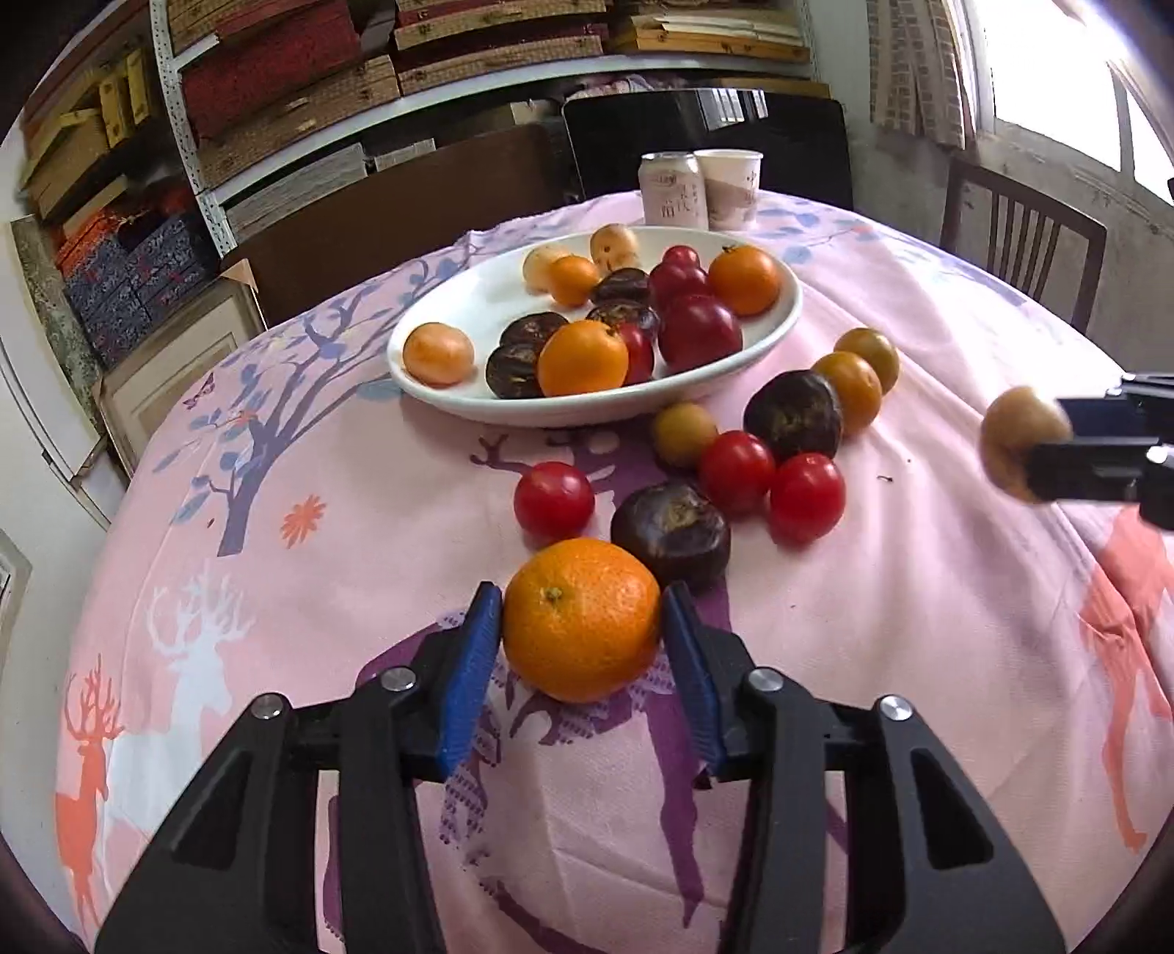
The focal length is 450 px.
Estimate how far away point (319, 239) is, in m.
0.86
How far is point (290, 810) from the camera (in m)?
0.05
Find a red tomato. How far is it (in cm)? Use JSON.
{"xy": [808, 494], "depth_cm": 14.0}
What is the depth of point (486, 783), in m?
0.11
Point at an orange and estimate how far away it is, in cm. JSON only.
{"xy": [580, 607], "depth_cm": 10.9}
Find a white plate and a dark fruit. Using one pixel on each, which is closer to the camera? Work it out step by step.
White plate: pixel (486, 296), depth ≈ 32.8 cm
Dark fruit: pixel (666, 525), depth ≈ 14.4 cm
Compare the depths: 14.4 < 32.8
Closer: dark fruit
